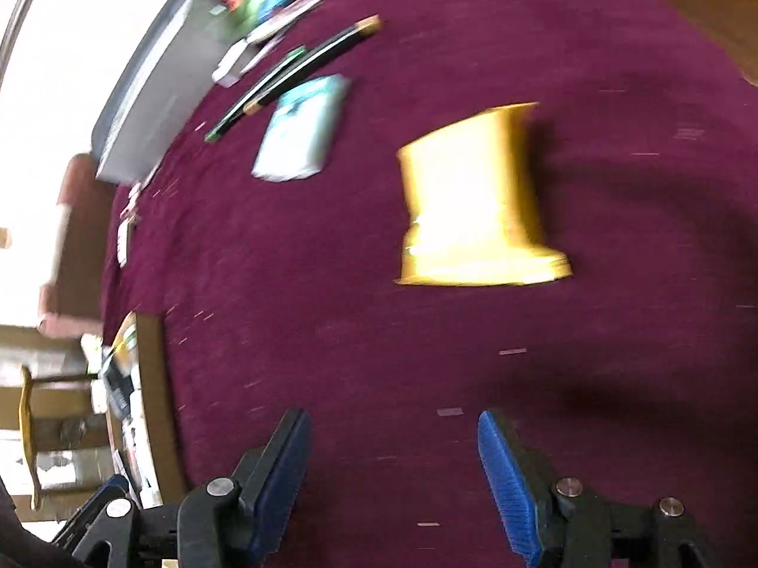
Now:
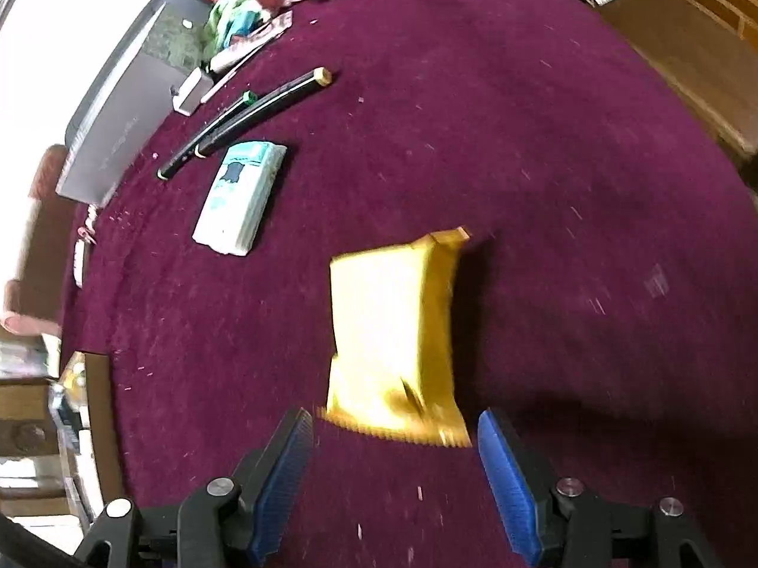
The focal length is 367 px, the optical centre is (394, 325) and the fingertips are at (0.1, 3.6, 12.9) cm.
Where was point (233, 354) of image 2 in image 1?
[303, 269]
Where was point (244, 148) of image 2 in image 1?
[305, 86]
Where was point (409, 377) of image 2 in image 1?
[493, 218]
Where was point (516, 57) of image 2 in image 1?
out of view
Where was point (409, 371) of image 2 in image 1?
[493, 213]
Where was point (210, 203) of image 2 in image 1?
[272, 140]
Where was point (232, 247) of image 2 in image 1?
[302, 170]
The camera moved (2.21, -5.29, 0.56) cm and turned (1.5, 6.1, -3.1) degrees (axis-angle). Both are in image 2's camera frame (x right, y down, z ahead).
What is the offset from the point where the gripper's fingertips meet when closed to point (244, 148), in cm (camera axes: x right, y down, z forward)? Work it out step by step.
Same point in image 1: (305, 86)
Lens distortion: too large to triangulate
Depth by eye ~ 21.1 cm
Right of the camera ~ -10.1 cm
Down from the camera ~ -11.9 cm
Offset = (right, down, depth) - fingertips = (-10.1, -11.9, 21.1) - (0.1, 3.6, 12.9) = (-10.2, -15.5, 8.2) cm
If I closed now, would that point be between the fingertips? no
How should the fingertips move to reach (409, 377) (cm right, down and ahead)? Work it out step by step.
Same point in image 1: (493, 218)
Lens distortion: small
Corrected for the turn = (493, 218) rotated by (-1.5, -6.1, 3.1) degrees = (457, 235)
Disparity in y = 235 - 377 = -142 px
Pixels from centre = 235 - 325 = -90 px
Depth = (focal length * move down - pixels from centre * move ahead) / disparity = (367 * (-5.29) - (-90) * 0.56) / (-142) = (-1941.43 - (-50.4)) / (-142) = -1891.03 / (-142) = 13.3 cm
Right of the camera = (x - centre x) * depth / focal length = (409 - 394) * 13.3 / 367 = 0.5 cm
Down from the camera = (y - centre y) * depth / focal length = (377 - 325) * 13.3 / 367 = 1.9 cm
Offset = (right, down, depth) - fingertips = (0.5, 1.9, 13.3) - (0.1, 3.6, 12.9) = (0.4, -1.7, 0.4) cm
If I closed now, would that point be between the fingertips? maybe
